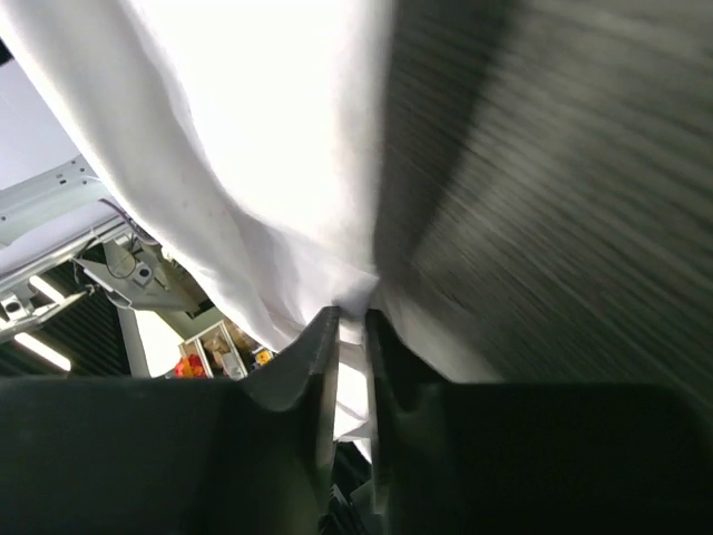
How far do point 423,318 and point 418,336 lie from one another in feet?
0.07

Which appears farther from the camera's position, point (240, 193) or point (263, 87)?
point (240, 193)

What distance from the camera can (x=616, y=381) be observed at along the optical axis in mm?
66

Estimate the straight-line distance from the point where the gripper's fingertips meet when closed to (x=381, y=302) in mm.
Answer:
22

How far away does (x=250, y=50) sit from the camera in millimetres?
103

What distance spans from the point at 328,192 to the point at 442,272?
4.0 cm

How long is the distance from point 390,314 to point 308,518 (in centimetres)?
10.3

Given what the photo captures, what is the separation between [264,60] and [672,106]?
88 mm

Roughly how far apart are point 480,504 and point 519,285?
0.05m

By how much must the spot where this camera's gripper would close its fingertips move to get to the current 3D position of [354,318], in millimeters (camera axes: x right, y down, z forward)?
(2, 0, 7)

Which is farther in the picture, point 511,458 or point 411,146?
point 411,146

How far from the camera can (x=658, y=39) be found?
35mm

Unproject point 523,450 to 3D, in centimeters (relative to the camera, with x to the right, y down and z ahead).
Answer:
(1.2, 1.4, 3.2)

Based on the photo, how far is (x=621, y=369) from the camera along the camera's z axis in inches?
2.49

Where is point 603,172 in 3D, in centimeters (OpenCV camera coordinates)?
(2.7, -1.0, 4.7)

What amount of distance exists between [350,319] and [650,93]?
0.422 ft

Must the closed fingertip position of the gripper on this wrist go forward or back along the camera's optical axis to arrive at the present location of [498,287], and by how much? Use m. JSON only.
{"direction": "back", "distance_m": 0.065}

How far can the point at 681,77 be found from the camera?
0.115 ft

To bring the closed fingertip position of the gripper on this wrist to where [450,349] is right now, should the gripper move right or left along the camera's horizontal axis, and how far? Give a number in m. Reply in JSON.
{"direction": "right", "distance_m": 0.031}

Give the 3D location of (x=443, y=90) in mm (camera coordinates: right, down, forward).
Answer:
(13, -27, 66)

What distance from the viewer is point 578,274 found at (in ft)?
0.20

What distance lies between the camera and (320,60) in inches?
3.41

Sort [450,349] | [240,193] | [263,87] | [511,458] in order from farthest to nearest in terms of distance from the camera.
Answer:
1. [240,193]
2. [450,349]
3. [263,87]
4. [511,458]

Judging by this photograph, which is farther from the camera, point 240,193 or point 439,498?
point 240,193

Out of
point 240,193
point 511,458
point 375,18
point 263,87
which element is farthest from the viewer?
point 240,193

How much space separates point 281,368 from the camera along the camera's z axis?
3.61 inches

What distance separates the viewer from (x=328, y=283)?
0.16 meters
